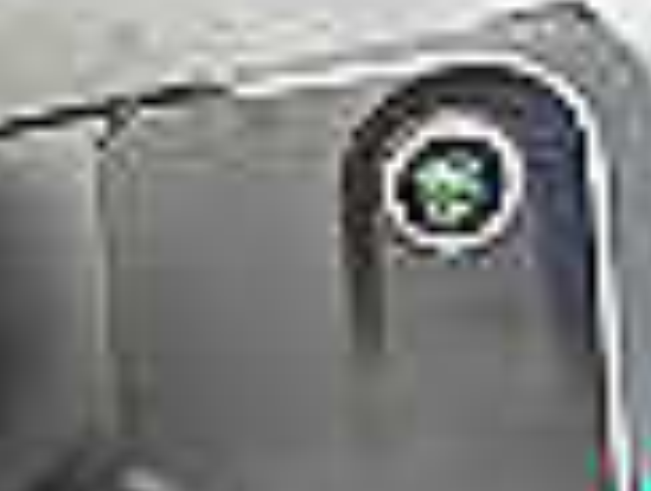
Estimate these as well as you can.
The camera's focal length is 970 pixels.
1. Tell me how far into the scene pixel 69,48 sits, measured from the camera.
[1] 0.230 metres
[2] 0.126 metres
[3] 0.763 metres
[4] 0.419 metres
3
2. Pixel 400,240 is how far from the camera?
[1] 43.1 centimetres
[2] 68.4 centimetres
1
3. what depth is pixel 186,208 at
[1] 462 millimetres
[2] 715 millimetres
1
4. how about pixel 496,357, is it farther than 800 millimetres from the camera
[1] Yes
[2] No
2
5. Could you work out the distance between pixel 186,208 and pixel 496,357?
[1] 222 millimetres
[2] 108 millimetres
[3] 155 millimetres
3
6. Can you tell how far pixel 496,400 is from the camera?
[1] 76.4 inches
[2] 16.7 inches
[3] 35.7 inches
2
